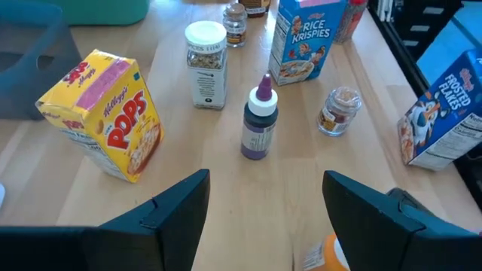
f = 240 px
Input: Compute the lateral displacement of the white-capped spice jar seen at [207, 63] from the center of the fingertips.
Output: 5.2 cm to the left
Input: I need to know whether the purple-capped bottle seen at [260, 124] is less than 7 cm from the hand's fingertips.
Output: No
Input: How far must the jaws travel forward to reach the level of the white-capped spice jar seen at [207, 63]?
Output: 19.3 cm
Input: in my own camera frame should I move up or down so I'm pointing straight at the white-capped spice jar seen at [207, 63]
Output: Up
